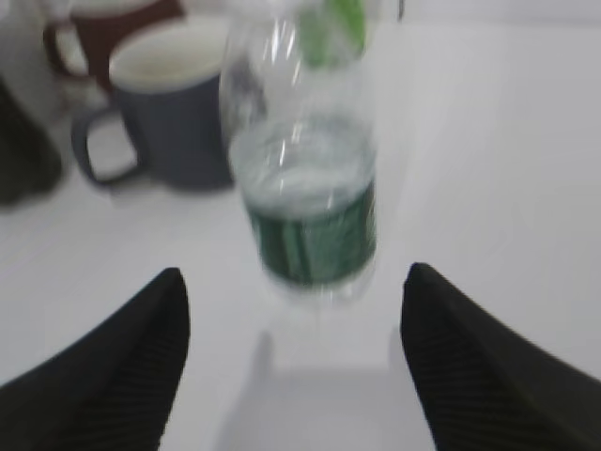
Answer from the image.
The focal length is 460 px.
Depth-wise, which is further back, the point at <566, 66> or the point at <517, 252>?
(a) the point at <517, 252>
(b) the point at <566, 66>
(b) the point at <566, 66>

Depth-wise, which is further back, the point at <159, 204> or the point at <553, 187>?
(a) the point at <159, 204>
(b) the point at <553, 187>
(a) the point at <159, 204>

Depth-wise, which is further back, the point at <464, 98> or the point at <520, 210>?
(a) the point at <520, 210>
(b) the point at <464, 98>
(b) the point at <464, 98>

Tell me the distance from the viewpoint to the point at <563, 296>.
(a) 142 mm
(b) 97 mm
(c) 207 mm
(c) 207 mm

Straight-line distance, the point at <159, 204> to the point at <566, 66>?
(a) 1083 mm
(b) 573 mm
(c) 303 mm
(c) 303 mm

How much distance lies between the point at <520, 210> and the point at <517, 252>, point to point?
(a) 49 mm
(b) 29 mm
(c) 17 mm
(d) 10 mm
(b) 29 mm

